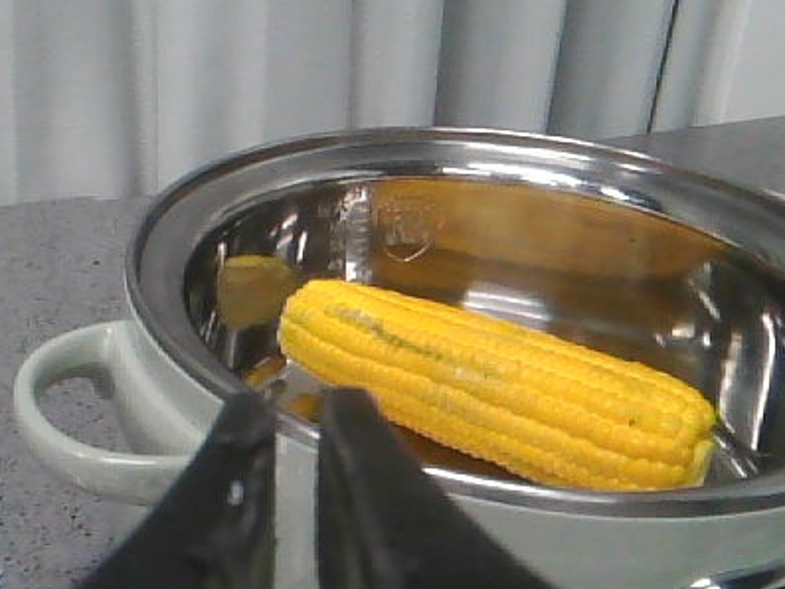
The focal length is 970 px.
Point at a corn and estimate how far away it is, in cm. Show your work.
Position in the image: (540, 406)
Endpoints: (281, 322), (706, 461)
Size in pixels = √((706 − 281)² + (461 − 322)²) = 447 px
Real size ≈ 15.4 cm
Depth = focal length × real size / size in pixels = 970 × 15.4 / 447 = 33.4 cm
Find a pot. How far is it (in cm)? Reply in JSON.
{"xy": [708, 279], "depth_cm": 36.4}
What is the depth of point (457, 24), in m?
0.767
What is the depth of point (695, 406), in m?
0.302
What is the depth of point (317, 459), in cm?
9.8
